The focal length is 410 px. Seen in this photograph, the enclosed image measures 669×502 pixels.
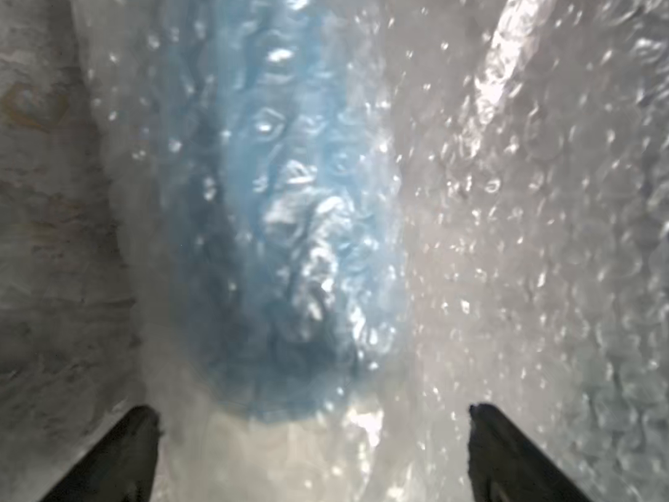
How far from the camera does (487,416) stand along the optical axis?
0.096m

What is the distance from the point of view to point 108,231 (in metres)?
0.112

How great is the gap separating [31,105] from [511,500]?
0.136 metres

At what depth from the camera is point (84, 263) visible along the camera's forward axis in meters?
0.109

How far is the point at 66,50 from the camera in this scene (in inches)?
4.01

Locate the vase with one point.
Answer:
[279,170]

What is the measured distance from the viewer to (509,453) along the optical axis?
0.281 ft

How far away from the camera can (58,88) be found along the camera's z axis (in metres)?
0.101

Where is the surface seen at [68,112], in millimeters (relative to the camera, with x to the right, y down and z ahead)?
(-71, -35, 103)

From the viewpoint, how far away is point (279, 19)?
0.078 meters

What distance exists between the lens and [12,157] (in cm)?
9.6

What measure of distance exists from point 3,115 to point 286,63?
72 millimetres

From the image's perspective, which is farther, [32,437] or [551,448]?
[551,448]

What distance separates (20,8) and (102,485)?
0.342ft

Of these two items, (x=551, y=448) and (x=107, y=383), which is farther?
(x=551, y=448)

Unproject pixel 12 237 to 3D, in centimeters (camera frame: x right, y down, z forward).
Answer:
(-7.9, -0.3, 9.8)

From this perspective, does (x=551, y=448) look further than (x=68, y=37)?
Yes
